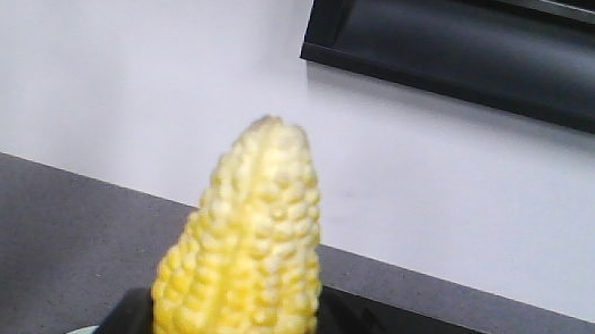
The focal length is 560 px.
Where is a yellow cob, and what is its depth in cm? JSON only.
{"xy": [237, 286], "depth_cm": 10.5}
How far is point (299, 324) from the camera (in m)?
0.107
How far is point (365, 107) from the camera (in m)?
0.784
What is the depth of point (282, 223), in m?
0.108
